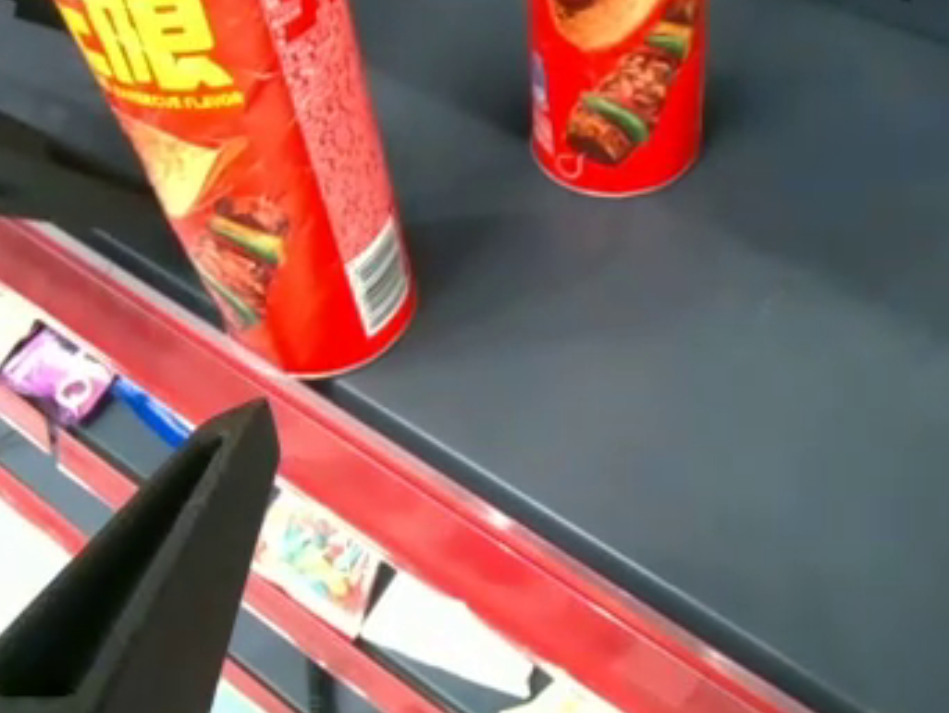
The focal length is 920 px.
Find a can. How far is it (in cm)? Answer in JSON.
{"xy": [217, 45], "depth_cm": 19.7}
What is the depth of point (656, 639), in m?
0.252
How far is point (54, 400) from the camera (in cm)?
79.7
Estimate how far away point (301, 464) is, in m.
0.312
